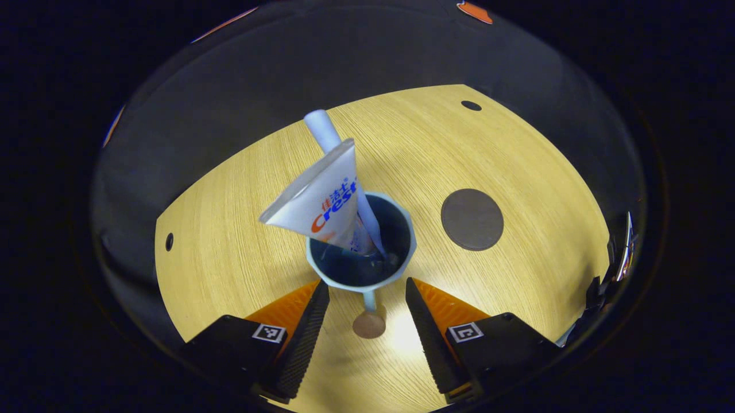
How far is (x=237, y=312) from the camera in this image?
0.656 ft

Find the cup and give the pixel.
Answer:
[362, 272]

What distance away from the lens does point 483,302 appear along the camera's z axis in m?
0.183

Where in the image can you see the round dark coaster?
(472, 219)

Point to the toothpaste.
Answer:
[321,201]

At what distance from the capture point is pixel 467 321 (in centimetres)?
7.6

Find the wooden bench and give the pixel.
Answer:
(229, 240)
